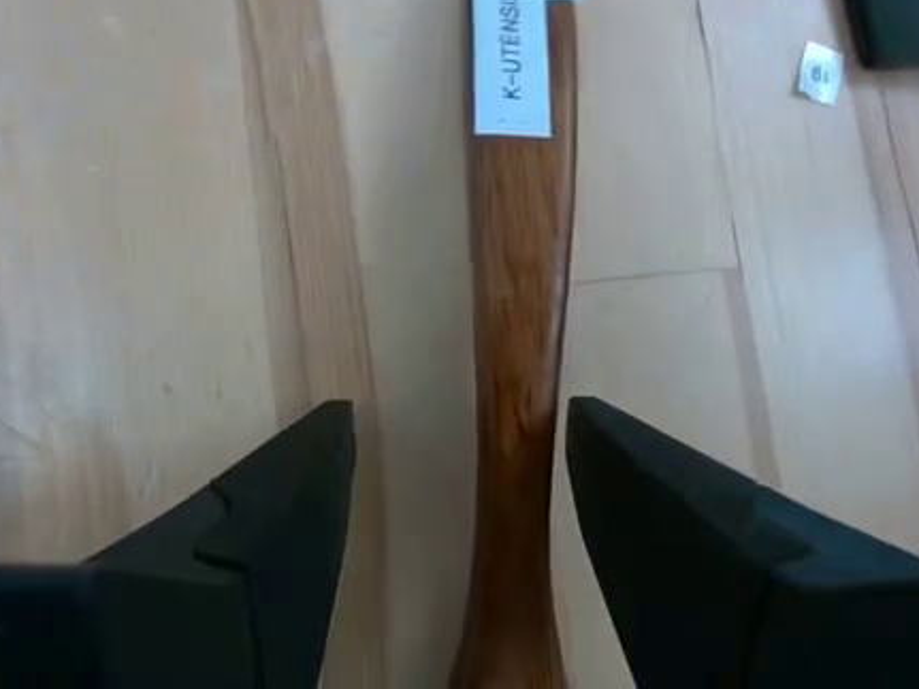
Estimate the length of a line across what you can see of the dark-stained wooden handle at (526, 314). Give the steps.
Real size ≈ 1.4 cm
Opposite edges: (474, 313), (563, 315)
Size in pixels = √((563 − 474)² + (315 − 313)²) = 89 px
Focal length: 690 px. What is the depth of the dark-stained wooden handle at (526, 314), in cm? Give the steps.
Depth = focal length × real size ÷ size in pixels = 690 × 1.4 ÷ 89 = 10.9 cm
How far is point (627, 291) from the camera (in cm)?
12.6
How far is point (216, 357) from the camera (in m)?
0.11
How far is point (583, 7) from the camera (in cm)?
13.2
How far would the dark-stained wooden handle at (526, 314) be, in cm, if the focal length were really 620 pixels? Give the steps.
Depth = focal length × real size ÷ size in pixels = 620 × 1.4 ÷ 89 = 9.8 cm
